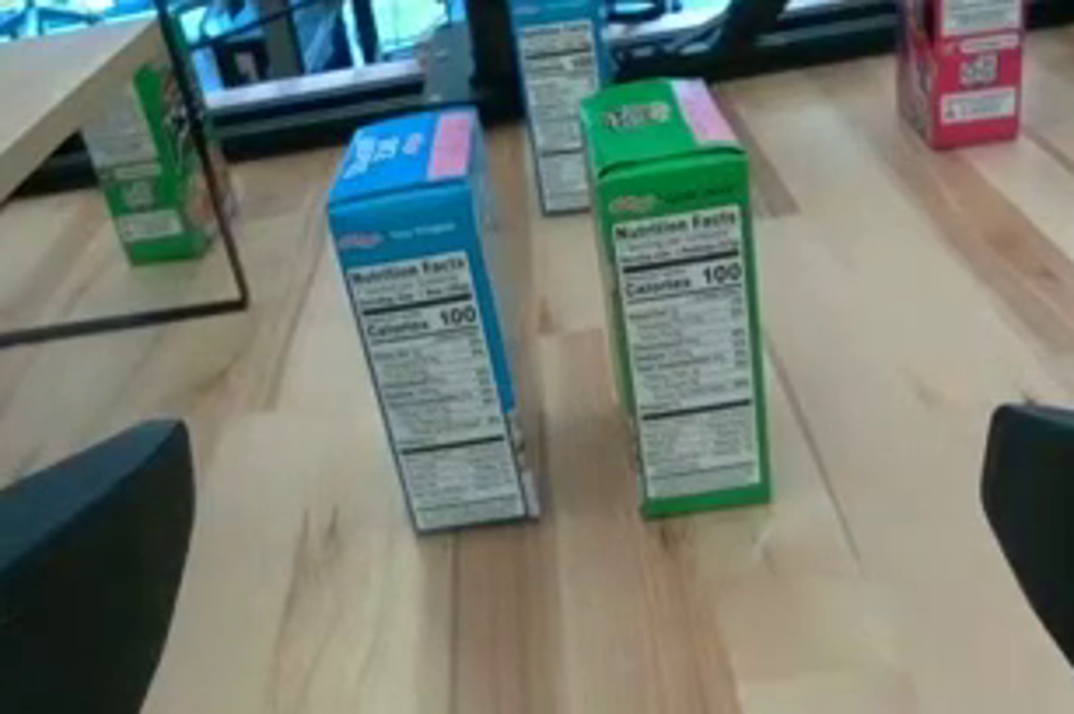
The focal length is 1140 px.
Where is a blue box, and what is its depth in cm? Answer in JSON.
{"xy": [425, 257], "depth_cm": 34.5}
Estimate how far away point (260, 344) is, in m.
0.55
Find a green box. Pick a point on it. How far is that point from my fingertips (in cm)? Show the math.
Where the fingertips would meet: at (583, 471), depth ≈ 11.0 cm
Green box: at (666, 166), depth ≈ 32.6 cm
Forward = object depth - fingertip depth = 32.6 - 11.0 = 21.6 cm
Right of the fingertips ≈ 4.4 cm
Down from the fingertips ≈ -5.0 cm
Straight-line distance = √(forward² + right² + down²) = √(21.6² + 4.4² + (-5.0)²) = 22.6 cm
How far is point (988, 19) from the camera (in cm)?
57.2
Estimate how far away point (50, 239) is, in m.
0.73
